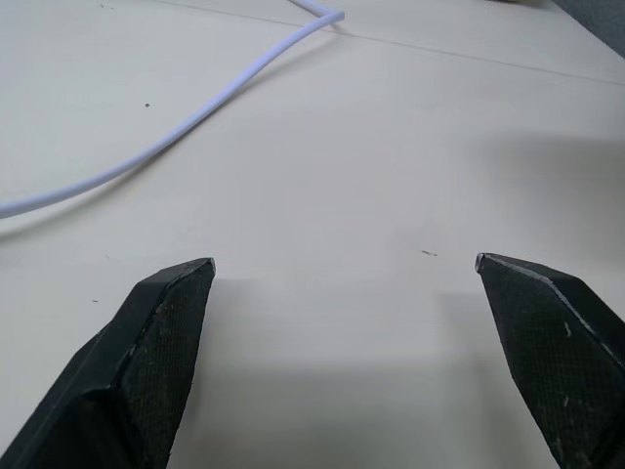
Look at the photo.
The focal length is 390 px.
Input: What's the camera depth reading for point (58, 236) in cm? Just the number.
Output: 11.5
Input: closest to cam between point (396, 380) and point (315, 67)?
Output: point (396, 380)
Input: Is the camera more than 8 cm away from point (307, 335)? Yes or no?
Output: Yes
